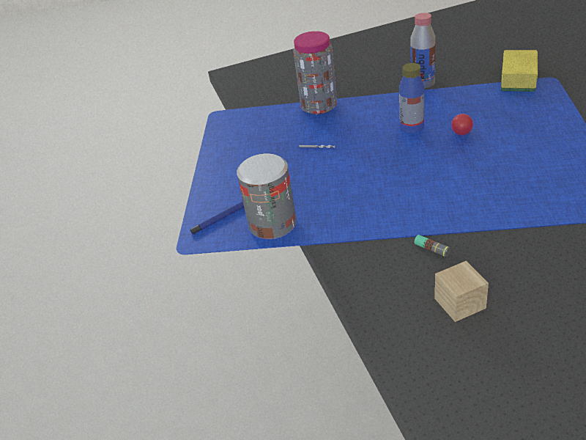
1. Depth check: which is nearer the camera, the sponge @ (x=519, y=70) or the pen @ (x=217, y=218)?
pen
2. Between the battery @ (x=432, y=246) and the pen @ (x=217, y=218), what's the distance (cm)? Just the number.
33.6
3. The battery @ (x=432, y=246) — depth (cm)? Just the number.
89.4
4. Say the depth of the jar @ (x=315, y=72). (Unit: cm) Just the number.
116.7
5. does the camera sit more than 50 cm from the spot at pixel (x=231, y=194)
yes
